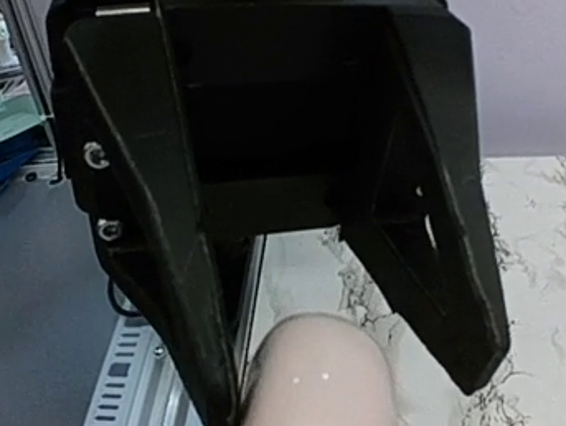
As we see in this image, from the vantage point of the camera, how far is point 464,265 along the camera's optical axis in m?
0.10

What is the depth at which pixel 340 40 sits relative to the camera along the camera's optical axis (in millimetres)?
127

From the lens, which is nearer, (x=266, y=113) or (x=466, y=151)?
(x=466, y=151)

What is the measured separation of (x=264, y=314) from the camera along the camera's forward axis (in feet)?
1.63

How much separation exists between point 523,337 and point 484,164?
0.818ft

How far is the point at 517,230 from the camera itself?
536 mm

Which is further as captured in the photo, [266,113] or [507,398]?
[507,398]

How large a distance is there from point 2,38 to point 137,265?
110.6 cm

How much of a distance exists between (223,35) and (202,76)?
0.037ft

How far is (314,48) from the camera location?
0.13 metres

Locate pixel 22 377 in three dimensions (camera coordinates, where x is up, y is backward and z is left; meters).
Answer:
(-0.149, -0.470, 0.240)

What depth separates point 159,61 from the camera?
0.339 ft

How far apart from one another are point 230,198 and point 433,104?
0.208 feet

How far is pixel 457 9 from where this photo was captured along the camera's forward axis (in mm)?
595

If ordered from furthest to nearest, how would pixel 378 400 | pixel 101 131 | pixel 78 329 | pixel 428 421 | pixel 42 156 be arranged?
pixel 42 156 > pixel 78 329 > pixel 428 421 > pixel 101 131 > pixel 378 400

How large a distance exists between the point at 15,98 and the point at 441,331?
2.929 feet

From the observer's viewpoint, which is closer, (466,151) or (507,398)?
(466,151)

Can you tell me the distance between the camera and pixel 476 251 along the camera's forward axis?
0.10 metres

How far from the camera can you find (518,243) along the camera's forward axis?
1.708 ft

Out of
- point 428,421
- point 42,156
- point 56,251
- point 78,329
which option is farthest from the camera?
point 42,156

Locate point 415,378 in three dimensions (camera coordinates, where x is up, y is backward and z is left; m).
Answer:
(-0.129, -0.422, -0.103)

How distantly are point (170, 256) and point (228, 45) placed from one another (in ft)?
0.18

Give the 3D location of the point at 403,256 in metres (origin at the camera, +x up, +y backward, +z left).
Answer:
(-0.010, -0.128, -0.028)
